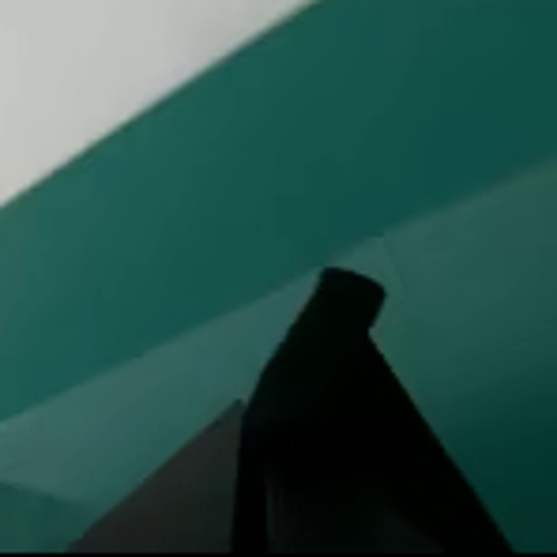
A string stretched from point (77, 1) to point (182, 487) would measure 485 millimetres.
A string stretched from point (156, 506) to point (88, 31) would measure 499 millimetres.
A string stretched from point (58, 24) to point (171, 50) would measure 76 millimetres.
Point (171, 50) appears at a camera distance of 572 millimetres.
Point (88, 31) is more remote from the camera than point (182, 487) by 440 millimetres.
The distance from the camera to point (77, 1) is 547 millimetres.
Point (238, 434) appears at a camera distance of 147 millimetres.
Between point (156, 506) and point (58, 24), the one that comes first in depth is point (156, 506).
